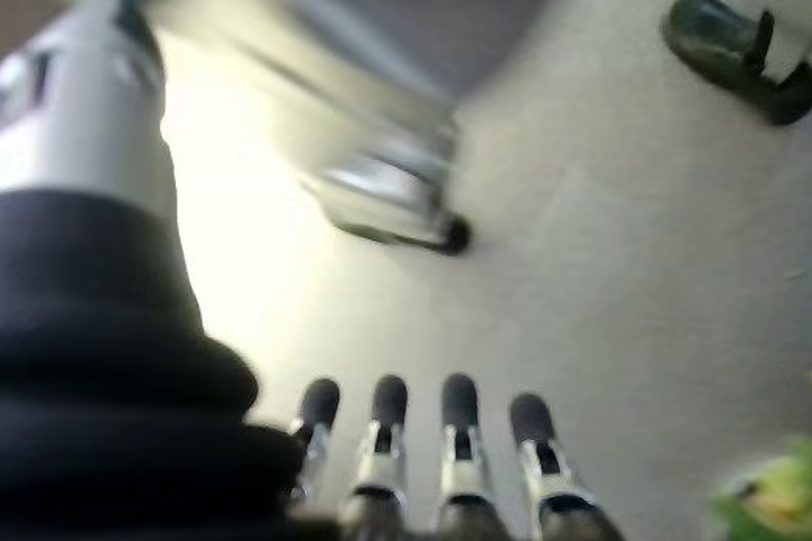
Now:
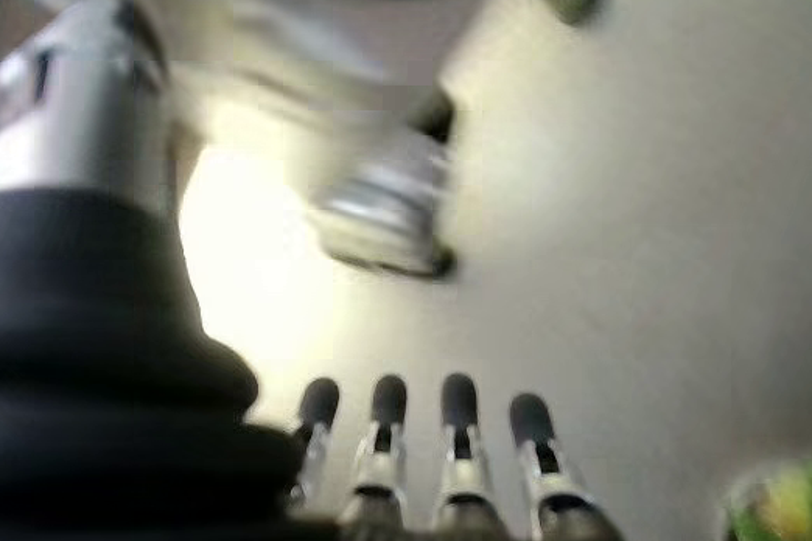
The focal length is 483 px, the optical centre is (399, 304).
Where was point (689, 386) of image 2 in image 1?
[666, 377]
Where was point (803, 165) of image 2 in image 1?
[768, 139]
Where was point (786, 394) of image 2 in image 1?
[772, 382]
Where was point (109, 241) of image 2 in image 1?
on the gripper
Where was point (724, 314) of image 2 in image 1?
[697, 299]
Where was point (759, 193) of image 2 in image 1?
[724, 170]
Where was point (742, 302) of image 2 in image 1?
[716, 285]
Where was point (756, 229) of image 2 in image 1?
[724, 207]
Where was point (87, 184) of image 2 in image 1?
on the gripper
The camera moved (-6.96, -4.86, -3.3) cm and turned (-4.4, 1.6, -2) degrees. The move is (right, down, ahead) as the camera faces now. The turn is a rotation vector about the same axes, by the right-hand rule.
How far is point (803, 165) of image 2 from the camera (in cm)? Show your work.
Same point in image 1: (768, 139)
Lens distortion: too large to triangulate
Estimated depth ≈ 57.8 cm
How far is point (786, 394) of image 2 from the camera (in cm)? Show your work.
Same point in image 1: (772, 382)
Lens distortion: too large to triangulate
Estimated depth ≈ 57.6 cm
